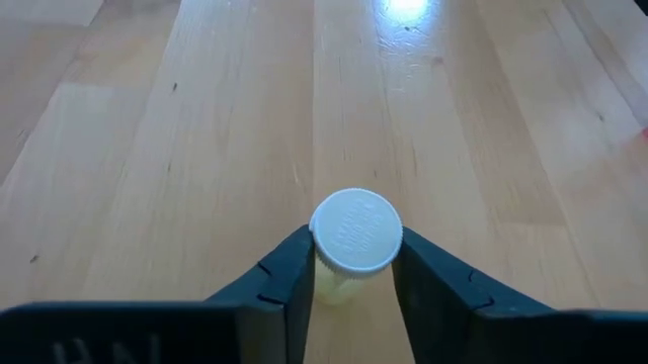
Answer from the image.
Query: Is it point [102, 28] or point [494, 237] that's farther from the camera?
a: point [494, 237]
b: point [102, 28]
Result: b
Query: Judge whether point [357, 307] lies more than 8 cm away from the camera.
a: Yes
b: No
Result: a
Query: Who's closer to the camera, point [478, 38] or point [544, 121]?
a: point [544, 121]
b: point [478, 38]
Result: a
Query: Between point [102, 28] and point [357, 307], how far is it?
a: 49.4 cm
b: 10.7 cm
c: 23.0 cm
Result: c
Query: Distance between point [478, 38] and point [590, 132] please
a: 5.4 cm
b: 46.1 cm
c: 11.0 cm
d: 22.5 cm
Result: c
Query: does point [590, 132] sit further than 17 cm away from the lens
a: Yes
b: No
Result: a
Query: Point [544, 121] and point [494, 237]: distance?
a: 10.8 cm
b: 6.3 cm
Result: a
